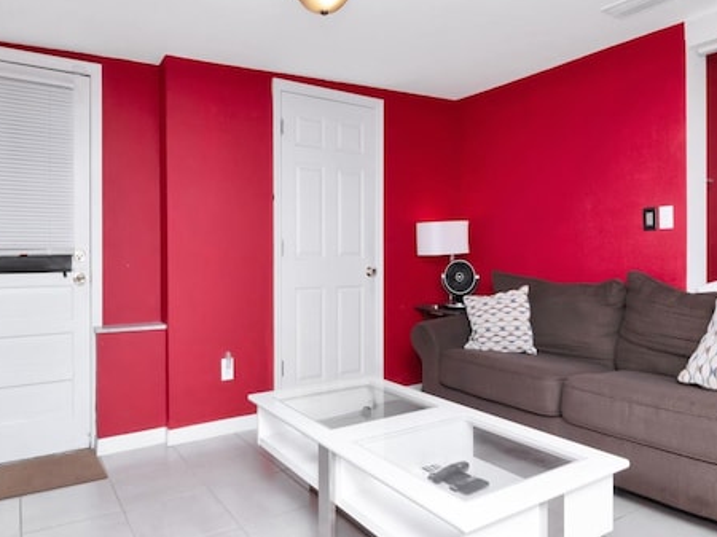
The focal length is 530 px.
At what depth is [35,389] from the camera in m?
2.84

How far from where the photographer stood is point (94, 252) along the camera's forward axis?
9.93 ft

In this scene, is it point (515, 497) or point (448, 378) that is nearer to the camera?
point (515, 497)

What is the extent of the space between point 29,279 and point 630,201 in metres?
3.56

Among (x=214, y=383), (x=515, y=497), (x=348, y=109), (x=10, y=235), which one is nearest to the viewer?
(x=515, y=497)

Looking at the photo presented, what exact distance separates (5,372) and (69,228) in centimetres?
88

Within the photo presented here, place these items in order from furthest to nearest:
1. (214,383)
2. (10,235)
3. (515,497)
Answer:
(214,383)
(10,235)
(515,497)

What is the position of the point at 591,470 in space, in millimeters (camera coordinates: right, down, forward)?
(656, 577, 1556)

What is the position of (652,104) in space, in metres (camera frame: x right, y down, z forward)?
(1.67, -0.94, 3.23)

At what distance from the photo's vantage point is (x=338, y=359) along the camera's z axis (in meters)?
3.84

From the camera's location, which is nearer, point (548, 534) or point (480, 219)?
point (548, 534)

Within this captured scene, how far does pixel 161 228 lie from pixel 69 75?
1.02m

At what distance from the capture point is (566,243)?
3734 mm

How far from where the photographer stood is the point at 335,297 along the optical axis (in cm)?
382

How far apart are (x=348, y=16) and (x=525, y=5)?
2.90 feet

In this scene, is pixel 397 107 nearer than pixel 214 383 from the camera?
No

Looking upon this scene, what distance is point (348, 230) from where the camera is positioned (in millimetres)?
3880

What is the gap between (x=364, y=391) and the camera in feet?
8.33

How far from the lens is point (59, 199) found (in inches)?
115

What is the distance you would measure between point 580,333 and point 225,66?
106 inches

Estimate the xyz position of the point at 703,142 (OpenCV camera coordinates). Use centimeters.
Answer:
(191, -70, 317)

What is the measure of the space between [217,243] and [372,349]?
1455 mm

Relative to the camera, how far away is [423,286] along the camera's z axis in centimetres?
431
